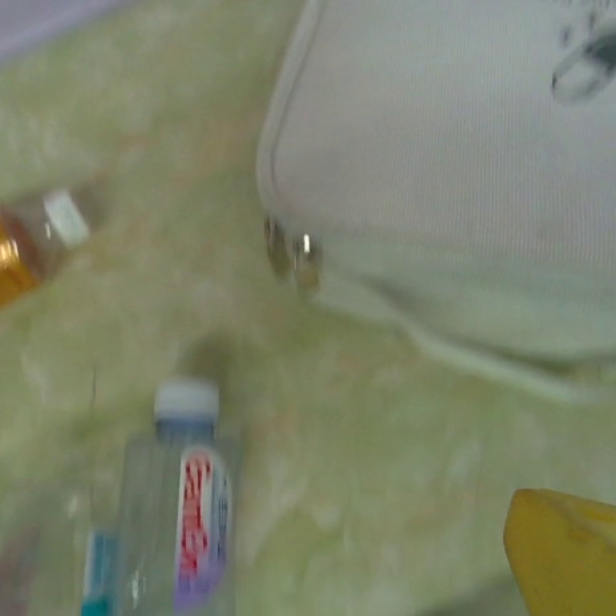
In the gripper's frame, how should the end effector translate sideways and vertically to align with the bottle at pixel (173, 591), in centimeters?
2.7cm left, then 11.3cm down.
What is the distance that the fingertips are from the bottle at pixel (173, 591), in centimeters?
About 13.6cm.
